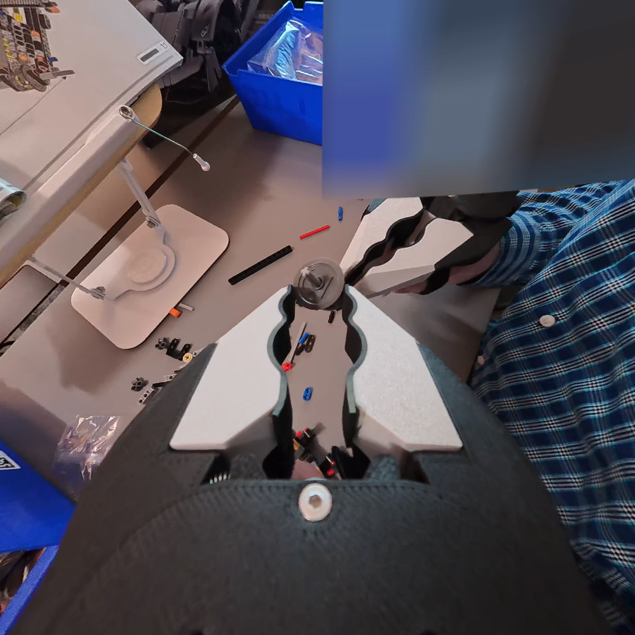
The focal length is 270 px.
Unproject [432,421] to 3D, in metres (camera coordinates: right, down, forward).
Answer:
(0.029, 0.026, 0.068)

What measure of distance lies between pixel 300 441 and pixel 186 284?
273 mm

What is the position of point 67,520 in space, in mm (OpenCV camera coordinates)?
(-252, 205, 269)

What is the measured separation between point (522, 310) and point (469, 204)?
0.437ft

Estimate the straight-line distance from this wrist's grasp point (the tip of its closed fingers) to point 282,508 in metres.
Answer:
0.115

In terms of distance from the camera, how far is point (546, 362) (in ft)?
0.749

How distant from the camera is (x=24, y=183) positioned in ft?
0.770

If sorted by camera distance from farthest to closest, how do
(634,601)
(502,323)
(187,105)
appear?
(187,105)
(502,323)
(634,601)

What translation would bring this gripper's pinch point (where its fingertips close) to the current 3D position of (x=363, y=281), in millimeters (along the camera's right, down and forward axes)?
(28, -6, 11)

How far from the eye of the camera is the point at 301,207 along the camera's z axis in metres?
0.427

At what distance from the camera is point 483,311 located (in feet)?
1.066

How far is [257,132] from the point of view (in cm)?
51.5

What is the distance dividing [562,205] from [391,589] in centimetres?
36.5

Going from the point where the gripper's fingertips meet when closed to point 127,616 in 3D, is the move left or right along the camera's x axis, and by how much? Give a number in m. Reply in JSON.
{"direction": "left", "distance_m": 0.027}

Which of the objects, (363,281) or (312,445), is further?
(312,445)

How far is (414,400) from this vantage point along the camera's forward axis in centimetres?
7.3

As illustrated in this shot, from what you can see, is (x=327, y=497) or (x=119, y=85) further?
(x=119, y=85)

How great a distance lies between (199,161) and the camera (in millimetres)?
329

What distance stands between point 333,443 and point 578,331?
0.239 m

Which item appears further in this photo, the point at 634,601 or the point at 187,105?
the point at 187,105

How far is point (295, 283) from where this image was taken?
14.4 centimetres

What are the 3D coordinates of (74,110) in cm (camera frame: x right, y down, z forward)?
(-23.2, -19.8, 25.5)

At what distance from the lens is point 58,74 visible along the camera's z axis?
249mm

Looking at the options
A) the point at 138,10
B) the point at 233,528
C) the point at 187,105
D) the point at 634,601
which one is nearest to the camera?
the point at 233,528

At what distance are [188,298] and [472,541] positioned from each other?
411 mm

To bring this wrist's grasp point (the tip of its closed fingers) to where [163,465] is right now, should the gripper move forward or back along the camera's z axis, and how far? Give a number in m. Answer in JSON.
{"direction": "back", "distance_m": 0.093}

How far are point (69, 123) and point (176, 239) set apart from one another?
18.7 cm
